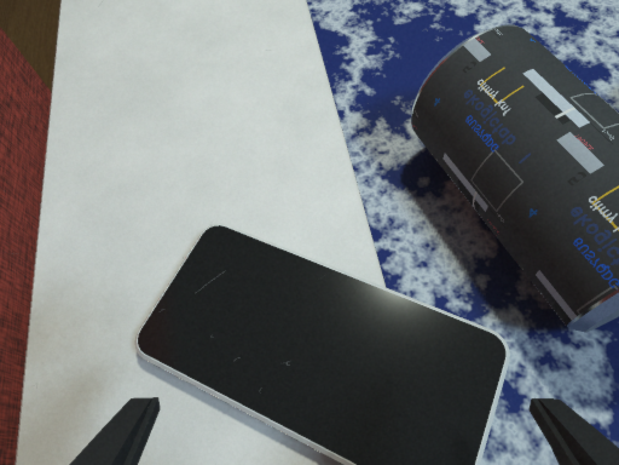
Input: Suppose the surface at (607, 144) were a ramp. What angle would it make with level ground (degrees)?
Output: 1
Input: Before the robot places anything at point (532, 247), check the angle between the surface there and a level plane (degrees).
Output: 78
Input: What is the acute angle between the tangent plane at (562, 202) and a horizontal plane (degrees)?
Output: 43
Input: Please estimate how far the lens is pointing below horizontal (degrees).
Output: 61
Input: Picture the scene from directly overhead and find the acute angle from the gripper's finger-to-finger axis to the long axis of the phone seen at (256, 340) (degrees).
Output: 26
